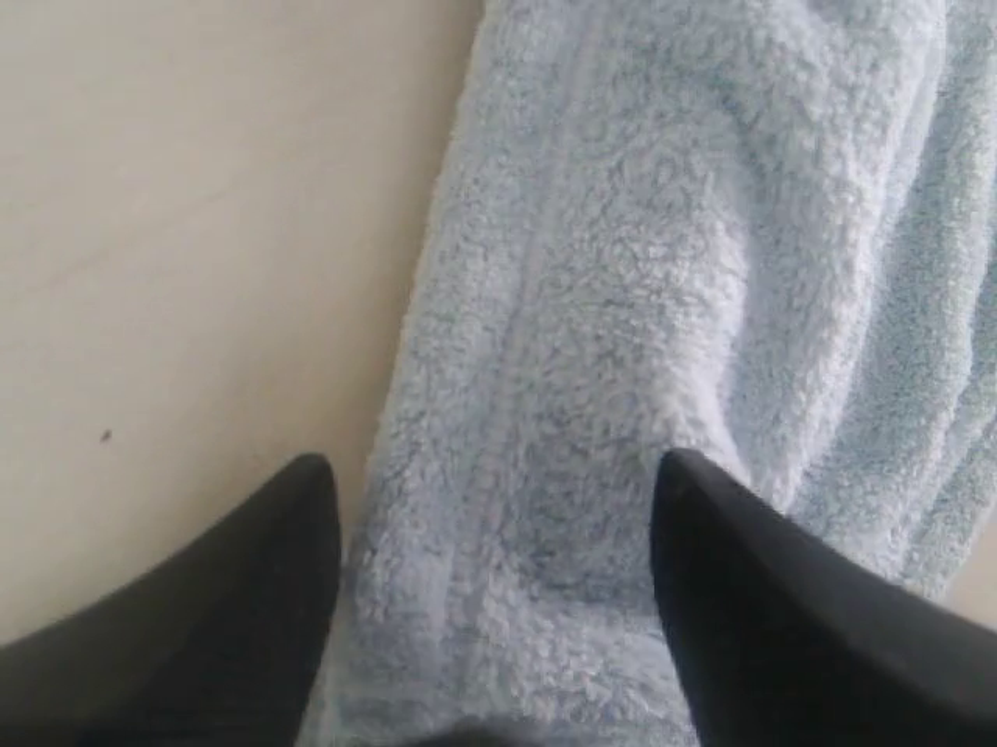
Question: How far to the left or right of where the gripper is pointing is the towel near [514, 312]?
Answer: My estimate is 0.2 cm right.

Question: In the wrist camera image, does the gripper need to move up or down to point straight at the towel near [514, 312]?
Answer: Up, in the image.

Question: Quick check: fingertips to the towel near [514, 312], along the approach axis, how far?
Answer: It's 3.3 cm.

